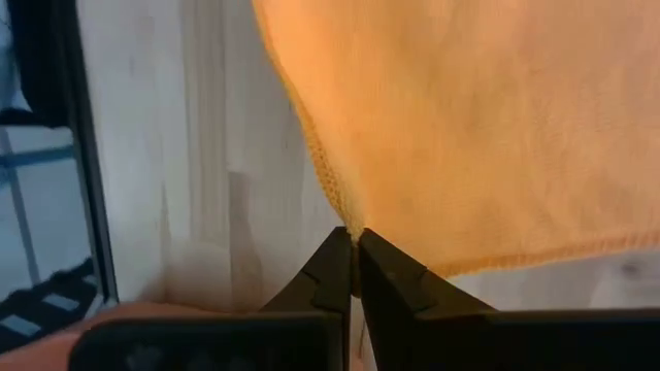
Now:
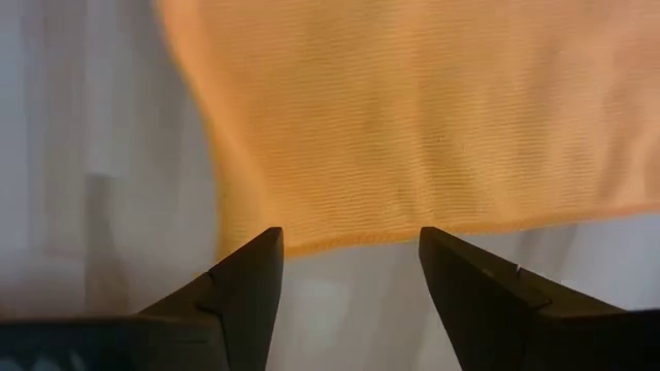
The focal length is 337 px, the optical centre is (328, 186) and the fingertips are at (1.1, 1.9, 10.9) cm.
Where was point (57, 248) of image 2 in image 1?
[209, 237]
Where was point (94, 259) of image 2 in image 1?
[236, 246]
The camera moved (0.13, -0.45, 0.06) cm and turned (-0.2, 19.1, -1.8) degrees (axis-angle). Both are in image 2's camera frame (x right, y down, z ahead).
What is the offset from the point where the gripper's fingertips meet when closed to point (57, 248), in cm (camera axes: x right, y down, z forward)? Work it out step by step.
Same point in image 1: (209, 237)
Lens distortion: small
Without the rotation = (209, 237) rotated by (0.2, -19.1, 1.8) degrees = (58, 240)
Disparity in y = 240 - 248 = -8 px, too small to triangulate
Depth by eye ≈ 16.6 cm
Right of the camera ≈ -13.5 cm
Down from the camera ≈ 3.1 cm
From the fingertips = (right, down, depth) - fingertips = (-13.5, 3.1, 16.6) - (1.1, 1.9, 10.9) = (-14.6, 1.2, 5.7) cm
Between the fingers? no
